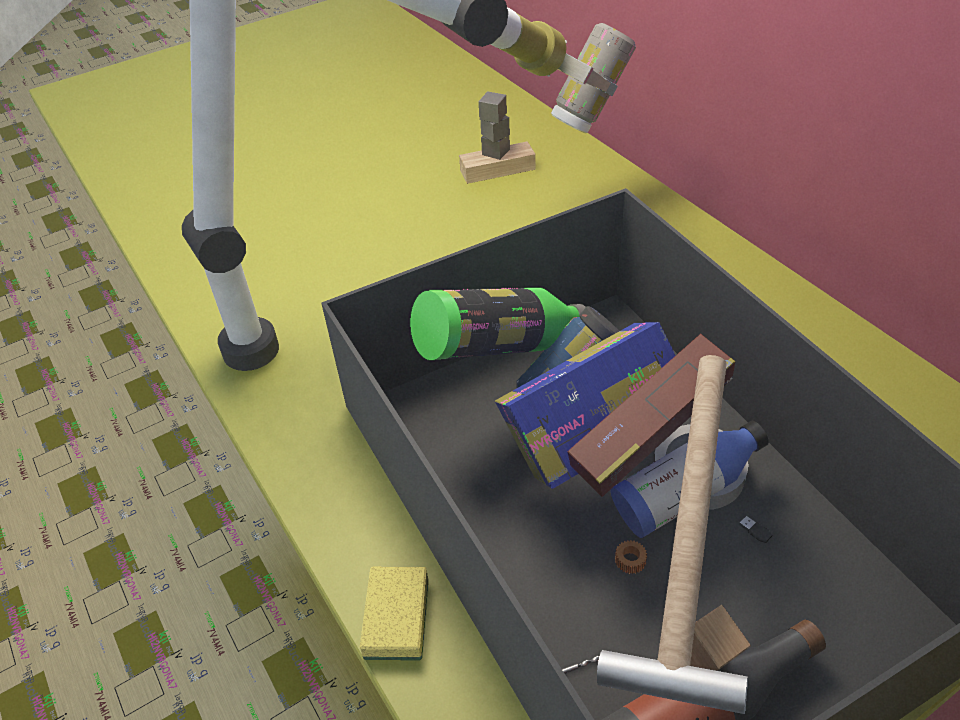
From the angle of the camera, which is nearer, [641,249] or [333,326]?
[333,326]

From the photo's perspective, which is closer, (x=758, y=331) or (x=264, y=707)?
(x=758, y=331)

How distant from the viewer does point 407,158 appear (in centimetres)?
144.2

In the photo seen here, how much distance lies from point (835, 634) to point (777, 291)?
1.637 ft

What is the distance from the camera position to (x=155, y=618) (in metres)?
1.814

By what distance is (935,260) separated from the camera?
3.524ft

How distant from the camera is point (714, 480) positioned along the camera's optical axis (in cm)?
86.6

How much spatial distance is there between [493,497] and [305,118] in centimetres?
90.2

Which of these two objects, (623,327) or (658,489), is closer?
(658,489)

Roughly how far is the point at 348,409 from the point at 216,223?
0.265 m

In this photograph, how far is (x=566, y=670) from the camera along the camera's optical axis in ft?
2.632

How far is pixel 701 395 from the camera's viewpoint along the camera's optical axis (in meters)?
0.781

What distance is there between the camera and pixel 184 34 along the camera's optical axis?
12.494 ft

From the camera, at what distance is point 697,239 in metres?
1.253

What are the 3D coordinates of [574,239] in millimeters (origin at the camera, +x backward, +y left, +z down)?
(-1063, -116, -148)

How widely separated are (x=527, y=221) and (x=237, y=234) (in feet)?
1.574

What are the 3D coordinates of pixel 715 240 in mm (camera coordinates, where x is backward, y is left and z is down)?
(-1249, -340, -173)
